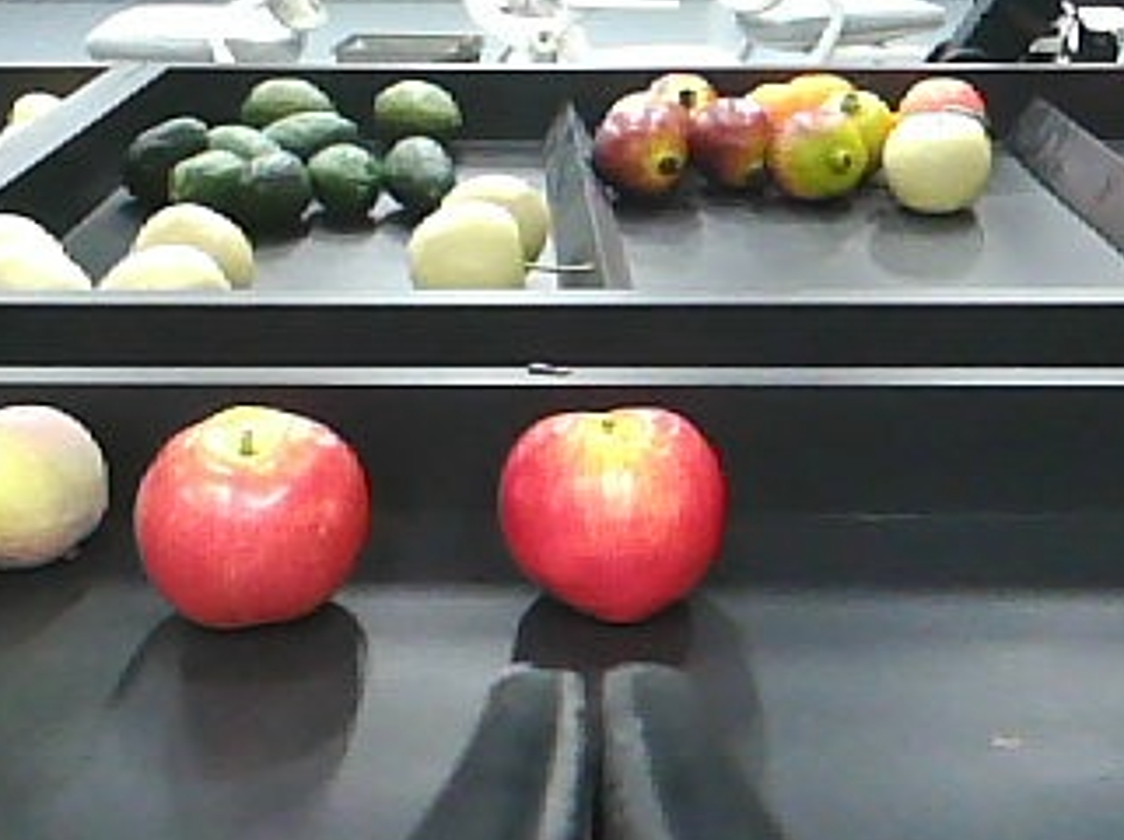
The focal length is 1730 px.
Question: how wide would u say the red apple at (257, 491) is
Measure in m.
Answer: 0.097m

Question: What's the distance from my viewpoint to the red apple at (257, 491), in m?
Answer: 0.714m

